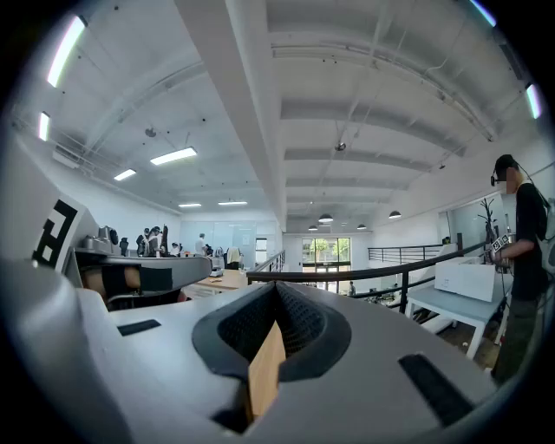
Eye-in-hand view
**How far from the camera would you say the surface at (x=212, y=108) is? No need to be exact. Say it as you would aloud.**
One hundred ninety centimetres.

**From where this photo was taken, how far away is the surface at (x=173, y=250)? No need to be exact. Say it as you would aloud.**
Five hundred four centimetres.

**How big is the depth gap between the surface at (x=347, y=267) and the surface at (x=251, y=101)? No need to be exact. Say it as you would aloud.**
Five hundred twenty-three centimetres.

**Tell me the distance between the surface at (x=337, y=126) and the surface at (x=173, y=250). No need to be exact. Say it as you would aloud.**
Seven hundred forty-nine centimetres.

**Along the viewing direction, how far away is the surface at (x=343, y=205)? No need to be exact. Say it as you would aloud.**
Six hundred seven centimetres.

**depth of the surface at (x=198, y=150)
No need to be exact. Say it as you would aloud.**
Two hundred ninety-nine centimetres.

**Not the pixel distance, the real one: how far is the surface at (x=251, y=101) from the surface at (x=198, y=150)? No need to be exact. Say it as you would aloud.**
Three hundred twenty-four centimetres.

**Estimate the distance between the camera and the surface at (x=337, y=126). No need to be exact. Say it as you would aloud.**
Two hundred twenty-one centimetres.

